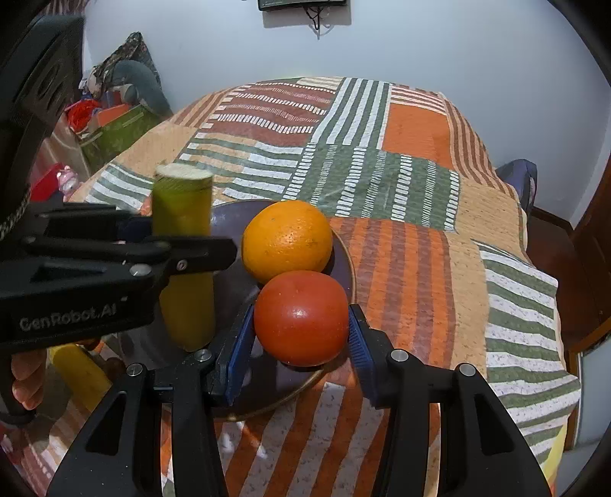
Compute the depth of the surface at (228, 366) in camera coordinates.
It's roughly 7.1 cm from the lens.
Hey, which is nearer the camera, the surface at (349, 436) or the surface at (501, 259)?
It looks like the surface at (349, 436) is nearer.
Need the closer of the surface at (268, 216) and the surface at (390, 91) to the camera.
The surface at (268, 216) sits closer.
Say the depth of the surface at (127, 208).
Depth: 27.2 cm.
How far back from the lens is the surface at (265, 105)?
35.3 cm from the camera.
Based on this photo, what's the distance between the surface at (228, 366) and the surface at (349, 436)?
roughly 8.4 cm
